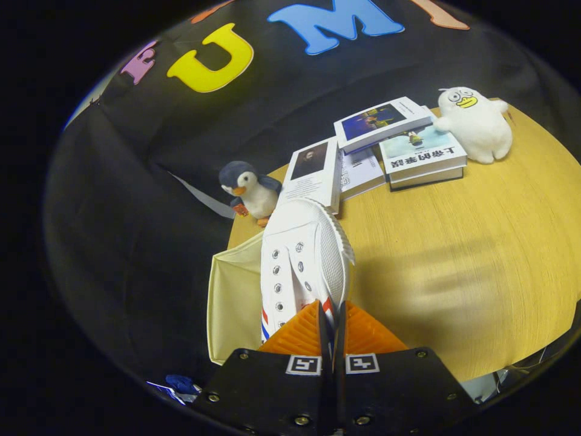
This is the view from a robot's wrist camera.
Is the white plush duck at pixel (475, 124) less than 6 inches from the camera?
No.
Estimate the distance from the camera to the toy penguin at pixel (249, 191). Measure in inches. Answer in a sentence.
I'd estimate 21.3 inches.
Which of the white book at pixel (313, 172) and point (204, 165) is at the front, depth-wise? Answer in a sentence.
The nearer one is the white book at pixel (313, 172).
